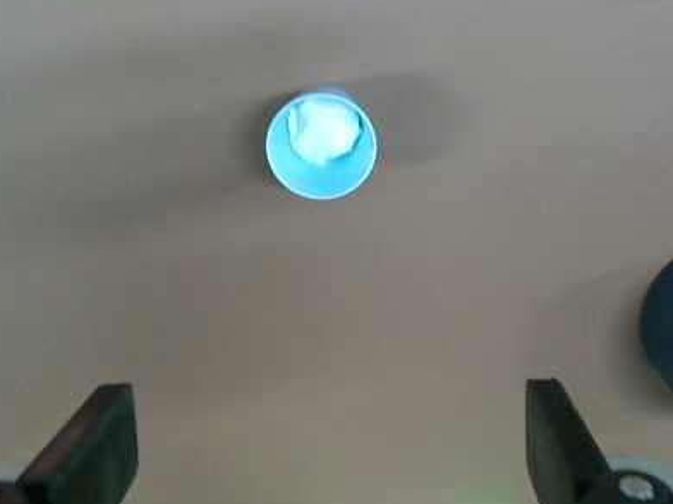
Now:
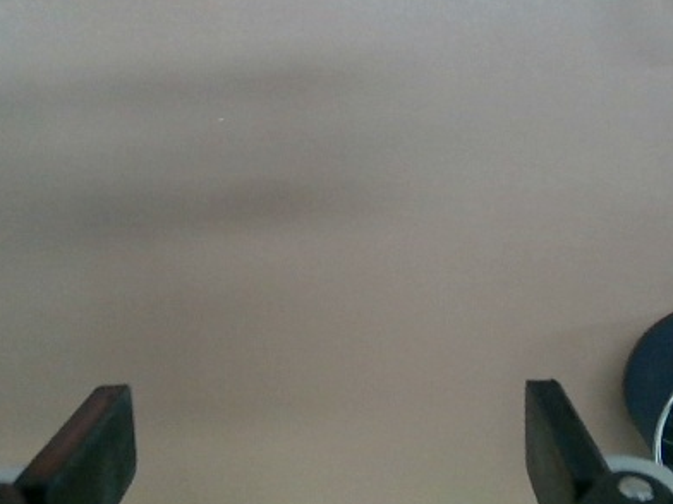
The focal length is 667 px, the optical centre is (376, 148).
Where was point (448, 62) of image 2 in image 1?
[427, 20]
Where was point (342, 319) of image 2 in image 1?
[347, 297]
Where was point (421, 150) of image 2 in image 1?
[409, 115]
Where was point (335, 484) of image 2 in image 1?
[360, 460]
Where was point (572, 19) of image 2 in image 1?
out of view
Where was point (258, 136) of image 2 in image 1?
[237, 120]
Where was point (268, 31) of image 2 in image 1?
[234, 9]
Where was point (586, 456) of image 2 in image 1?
on the gripper
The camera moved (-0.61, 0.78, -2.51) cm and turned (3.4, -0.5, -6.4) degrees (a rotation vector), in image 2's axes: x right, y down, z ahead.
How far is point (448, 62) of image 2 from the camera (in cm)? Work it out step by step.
Same point in image 1: (427, 20)
Lens distortion: small
With the camera's turn undone = (427, 20) rotated by (-3.4, 0.5, 6.4) degrees = (444, 67)
Shift in y = 67 − 62 = 5 px, too small to triangulate
Estimated depth ≈ 55.0 cm
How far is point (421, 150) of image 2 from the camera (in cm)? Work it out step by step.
Same point in image 1: (409, 115)
Lens distortion: small
With the camera's turn undone = (409, 115) rotated by (-3.4, 0.5, 6.4) degrees = (416, 159)
Shift in y = 159 − 150 = 9 px, too small to triangulate
Estimated depth ≈ 56.8 cm
